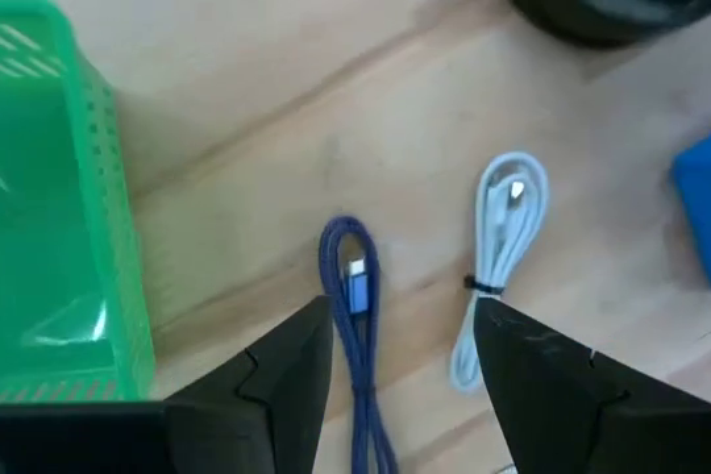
> Shift the hand to face the green bin @ [45, 323]: how much over and up or down? Write numbers in words.
left fifteen centimetres and down four centimetres
> With 3 centimetres more along my pointing direction, would I still be short of the green bin @ [45, 323]? Return a boolean.
true
